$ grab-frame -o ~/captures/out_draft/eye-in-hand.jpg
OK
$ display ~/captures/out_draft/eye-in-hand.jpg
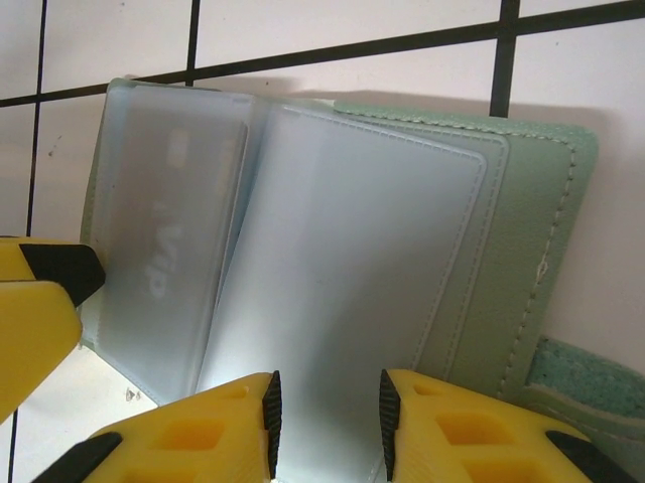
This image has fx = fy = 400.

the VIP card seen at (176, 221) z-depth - 12 centimetres
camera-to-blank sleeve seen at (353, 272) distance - 9 centimetres
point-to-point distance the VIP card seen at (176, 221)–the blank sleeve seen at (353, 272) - 6 centimetres
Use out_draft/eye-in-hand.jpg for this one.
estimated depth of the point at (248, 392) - 8 centimetres
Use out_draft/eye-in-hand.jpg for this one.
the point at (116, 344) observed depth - 14 centimetres
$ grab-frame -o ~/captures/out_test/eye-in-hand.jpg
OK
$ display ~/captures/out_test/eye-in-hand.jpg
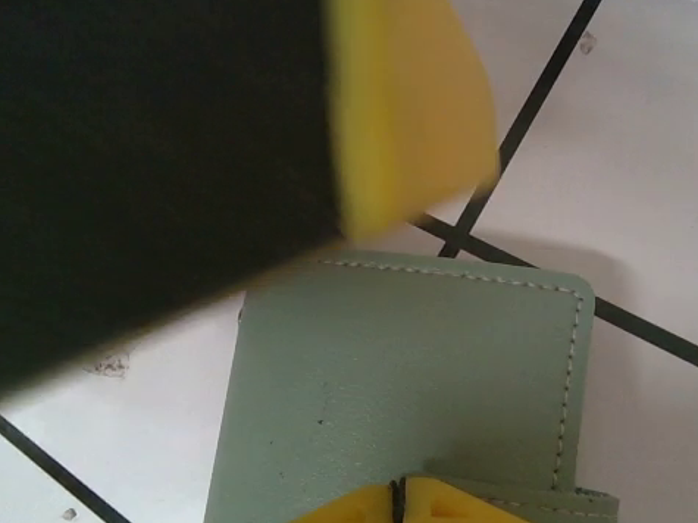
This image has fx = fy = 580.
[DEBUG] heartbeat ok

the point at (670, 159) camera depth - 12 centimetres
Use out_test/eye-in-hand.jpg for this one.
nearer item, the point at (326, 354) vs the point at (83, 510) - The point at (326, 354)
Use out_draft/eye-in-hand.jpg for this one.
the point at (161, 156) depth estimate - 12 centimetres
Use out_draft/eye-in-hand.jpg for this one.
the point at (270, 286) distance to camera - 11 centimetres
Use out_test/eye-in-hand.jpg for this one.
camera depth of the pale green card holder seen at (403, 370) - 11 centimetres
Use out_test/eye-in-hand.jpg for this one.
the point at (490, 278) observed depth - 11 centimetres
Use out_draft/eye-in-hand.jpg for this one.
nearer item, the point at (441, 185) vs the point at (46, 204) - The point at (441, 185)
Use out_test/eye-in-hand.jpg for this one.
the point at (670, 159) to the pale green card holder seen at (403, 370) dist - 8 centimetres
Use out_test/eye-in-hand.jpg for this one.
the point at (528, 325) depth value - 11 centimetres
